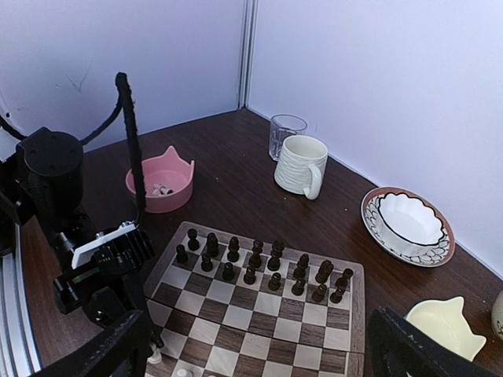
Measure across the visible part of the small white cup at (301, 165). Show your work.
True size ≈ 12.3 cm
Endpoints: (293, 193), (310, 137)
Size in pixels = √((310 − 293)² + (193 − 137)²) = 59 px
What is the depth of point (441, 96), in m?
0.419
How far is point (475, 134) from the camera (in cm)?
38.7
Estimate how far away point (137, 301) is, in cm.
21.6
